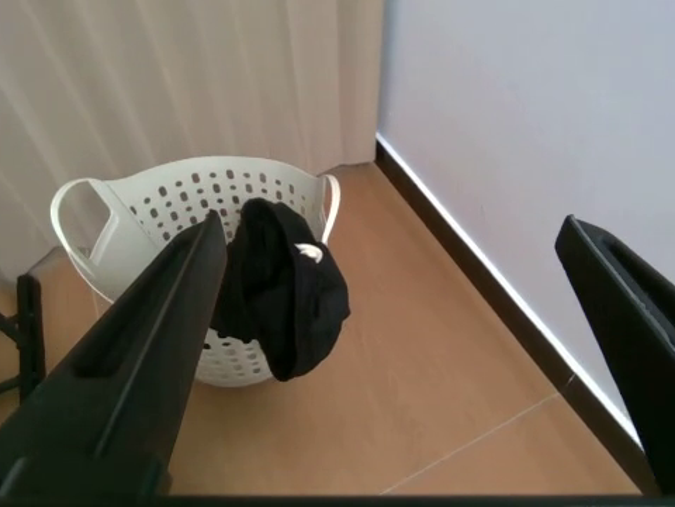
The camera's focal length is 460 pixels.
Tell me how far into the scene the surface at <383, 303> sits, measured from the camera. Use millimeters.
Roughly 1058 millimeters
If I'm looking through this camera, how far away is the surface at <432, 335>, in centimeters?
Roughly 99.9 centimeters
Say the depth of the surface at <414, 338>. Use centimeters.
Roughly 99.8 centimeters
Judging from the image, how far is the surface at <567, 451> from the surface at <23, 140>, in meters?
Roughly 1.186 meters
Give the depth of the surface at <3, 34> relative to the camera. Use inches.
Roughly 29.9 inches
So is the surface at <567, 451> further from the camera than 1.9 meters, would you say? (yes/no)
No
